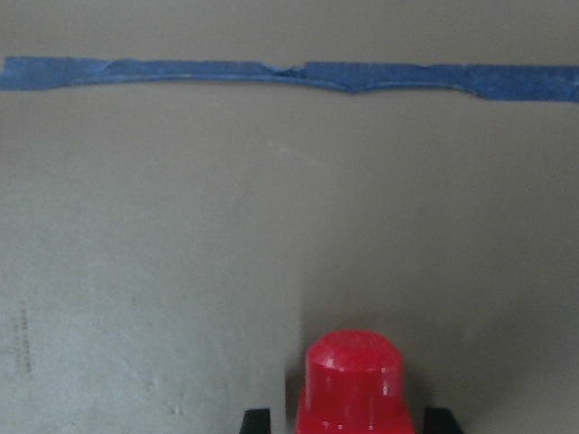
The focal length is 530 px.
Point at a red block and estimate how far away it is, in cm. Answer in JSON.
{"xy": [355, 430], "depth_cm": 13.4}
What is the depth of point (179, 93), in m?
0.156
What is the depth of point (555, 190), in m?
0.154
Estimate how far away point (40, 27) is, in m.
0.155
